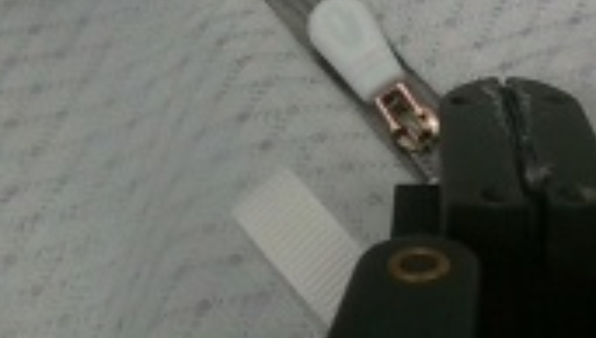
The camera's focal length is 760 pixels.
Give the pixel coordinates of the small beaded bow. No small beaded bow in view, so I can't say.
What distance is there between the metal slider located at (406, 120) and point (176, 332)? 4.0 centimetres
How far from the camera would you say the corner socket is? The camera can't see the corner socket from here.
